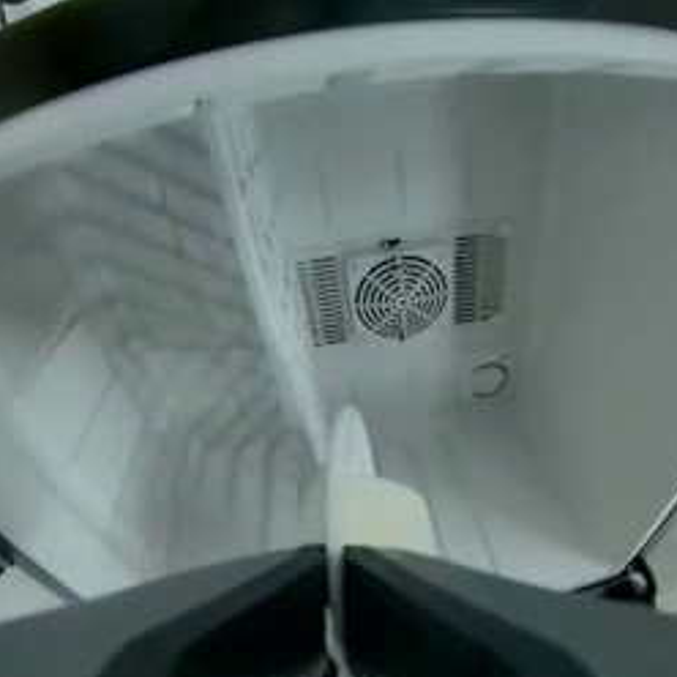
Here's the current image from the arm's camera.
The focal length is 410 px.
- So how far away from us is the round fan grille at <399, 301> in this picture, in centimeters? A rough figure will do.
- 35 cm.
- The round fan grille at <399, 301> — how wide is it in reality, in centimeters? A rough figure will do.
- 8 cm.
